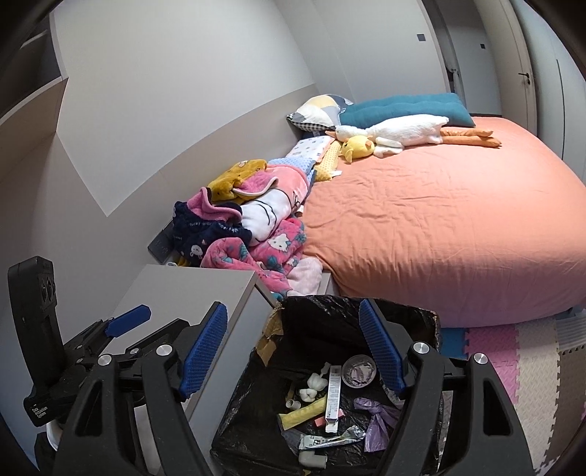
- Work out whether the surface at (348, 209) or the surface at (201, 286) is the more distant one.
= surface at (348, 209)
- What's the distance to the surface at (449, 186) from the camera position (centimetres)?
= 76.7
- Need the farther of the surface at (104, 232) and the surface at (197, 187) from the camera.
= surface at (197, 187)
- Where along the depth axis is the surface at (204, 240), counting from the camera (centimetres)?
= 63.3
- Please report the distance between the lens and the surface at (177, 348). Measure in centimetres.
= 7.6
